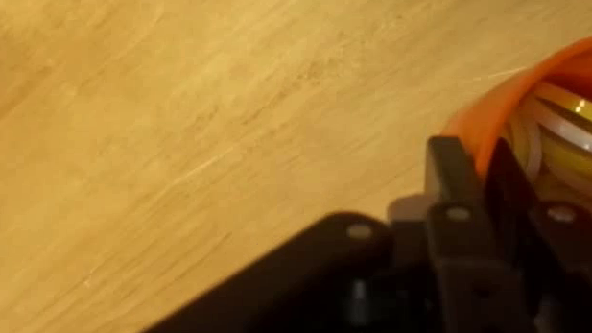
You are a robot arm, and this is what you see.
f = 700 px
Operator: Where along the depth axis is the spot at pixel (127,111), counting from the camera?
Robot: Maybe 34.5 cm.
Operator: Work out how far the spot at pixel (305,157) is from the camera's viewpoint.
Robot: It's roughly 33.1 cm from the lens.
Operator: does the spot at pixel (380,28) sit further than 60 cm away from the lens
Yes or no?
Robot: No
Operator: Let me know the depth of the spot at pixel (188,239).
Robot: About 36.2 cm from the camera.
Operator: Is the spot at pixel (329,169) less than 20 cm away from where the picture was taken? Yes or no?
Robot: No
